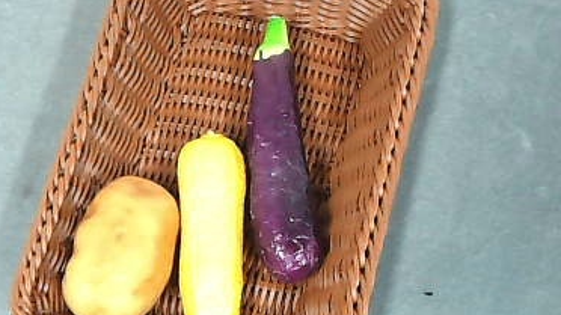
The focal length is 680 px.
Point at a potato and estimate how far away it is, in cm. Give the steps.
Position in the image: (119, 266)
Edge pixels: (74, 240), (170, 266)
Apparent size = sqrt((170 - 74)**2 + (266 - 240)**2) = 99 px
Physical size ~ 5.8 cm
Depth = focal length * physical size / apparent size = 680 * 5.8 / 99 = 39.8 cm
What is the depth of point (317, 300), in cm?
40.1
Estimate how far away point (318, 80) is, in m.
0.464
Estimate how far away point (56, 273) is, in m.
0.397
